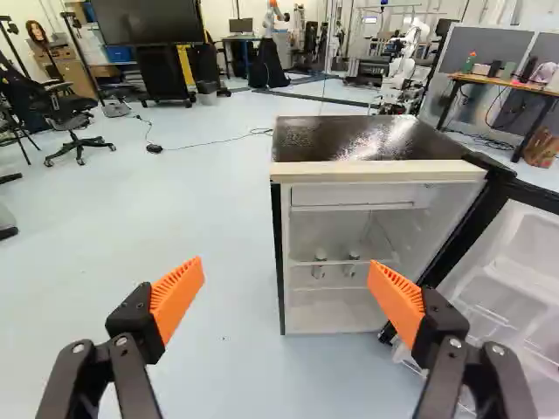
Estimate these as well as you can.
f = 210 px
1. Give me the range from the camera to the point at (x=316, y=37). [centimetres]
~597.9 centimetres
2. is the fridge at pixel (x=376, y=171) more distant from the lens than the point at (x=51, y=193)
no
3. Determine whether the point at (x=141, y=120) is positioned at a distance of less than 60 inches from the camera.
no
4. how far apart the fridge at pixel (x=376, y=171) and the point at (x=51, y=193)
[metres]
~2.458 metres
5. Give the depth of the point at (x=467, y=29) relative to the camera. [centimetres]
~222.0 centimetres
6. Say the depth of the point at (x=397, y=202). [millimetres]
~568 millimetres
